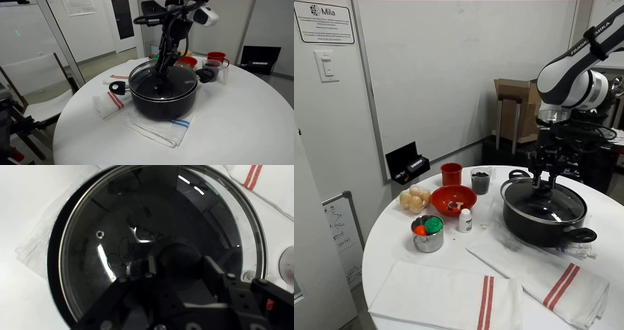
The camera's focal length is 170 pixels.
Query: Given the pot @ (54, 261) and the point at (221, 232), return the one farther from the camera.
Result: The point at (221, 232).
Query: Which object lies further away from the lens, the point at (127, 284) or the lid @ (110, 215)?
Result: The lid @ (110, 215).
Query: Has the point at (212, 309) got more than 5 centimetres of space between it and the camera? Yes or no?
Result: Yes.
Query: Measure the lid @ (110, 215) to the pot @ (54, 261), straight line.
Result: ~8.2 centimetres.
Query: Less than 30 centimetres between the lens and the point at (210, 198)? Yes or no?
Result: Yes.
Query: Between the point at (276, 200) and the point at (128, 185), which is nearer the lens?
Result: The point at (128, 185).
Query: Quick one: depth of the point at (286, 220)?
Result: ~37.9 centimetres.
